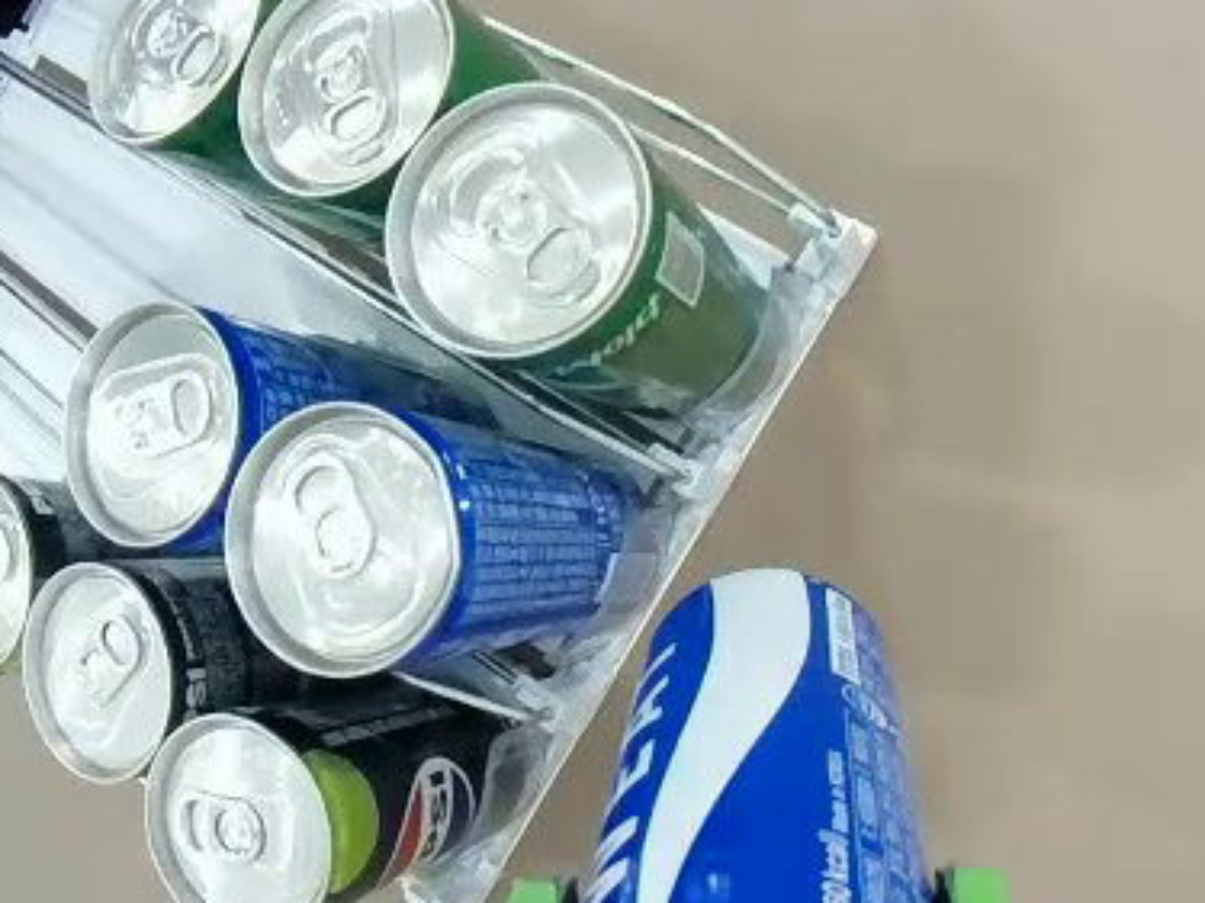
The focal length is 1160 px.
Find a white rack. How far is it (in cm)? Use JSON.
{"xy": [8, 300], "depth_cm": 39.0}
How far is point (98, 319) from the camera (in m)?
0.38
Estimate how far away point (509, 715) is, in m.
0.30
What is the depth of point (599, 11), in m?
0.34
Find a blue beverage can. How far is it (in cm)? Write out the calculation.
Pixel: (393, 541)
Edge pixels: (412, 416), (458, 650)
Size in the image = sqrt((458 - 412)^2 + (650 - 416)^2) = 238 px
Real size ≈ 4.6 cm
Depth = focal length * real size / size in the image = 1160 * 4.6 / 238 = 22.4 cm
